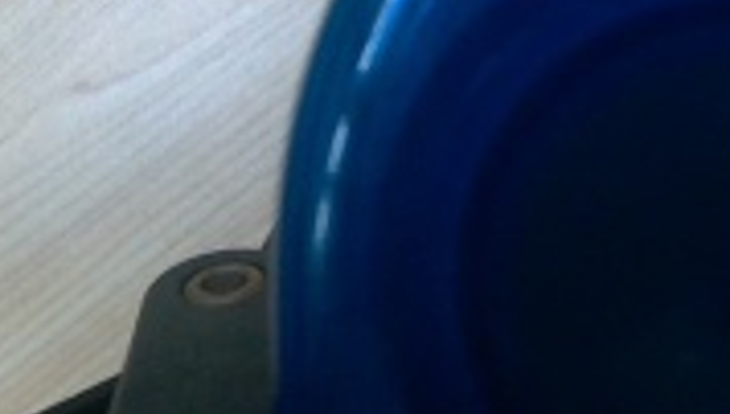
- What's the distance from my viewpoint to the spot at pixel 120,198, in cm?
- The spot at pixel 120,198 sits about 21.2 cm away.
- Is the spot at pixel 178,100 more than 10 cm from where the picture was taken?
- yep
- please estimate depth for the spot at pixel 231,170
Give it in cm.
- The depth is 20.6 cm.
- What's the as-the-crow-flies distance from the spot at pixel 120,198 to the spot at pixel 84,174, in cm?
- Approximately 1.0 cm.
